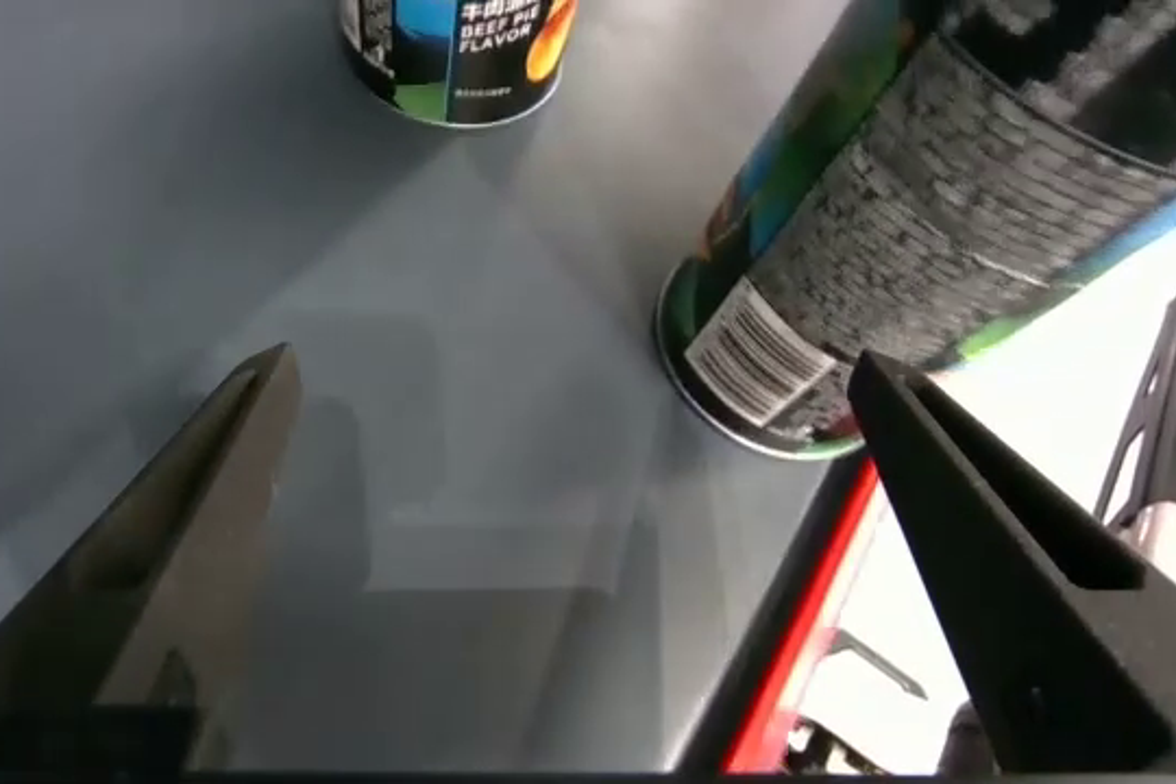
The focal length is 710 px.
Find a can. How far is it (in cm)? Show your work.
Position in the image: (456, 57)
Opposite edges: (353, 64), (560, 64)
Size in the image = 560 - 353 = 207 px
Physical size: about 5.6 cm
Depth = focal length * physical size / size in the image = 710 * 5.6 / 207 = 19.2 cm
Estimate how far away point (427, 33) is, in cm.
17.1
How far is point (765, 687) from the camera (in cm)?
15.1
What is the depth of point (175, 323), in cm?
16.1
